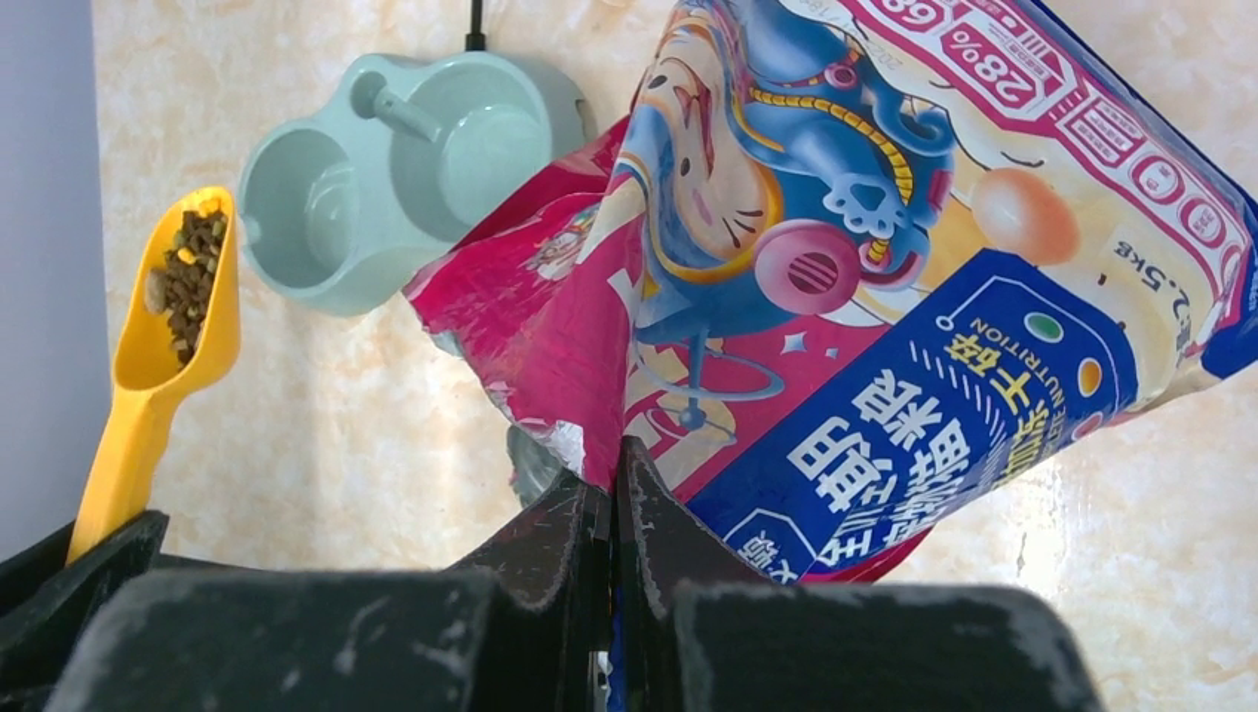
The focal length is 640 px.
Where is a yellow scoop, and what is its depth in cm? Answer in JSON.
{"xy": [155, 386], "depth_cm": 33.7}
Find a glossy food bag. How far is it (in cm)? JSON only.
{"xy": [884, 263], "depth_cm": 19.0}
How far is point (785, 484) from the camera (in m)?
0.170
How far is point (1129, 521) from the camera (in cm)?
35.7
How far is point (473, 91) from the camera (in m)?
0.456
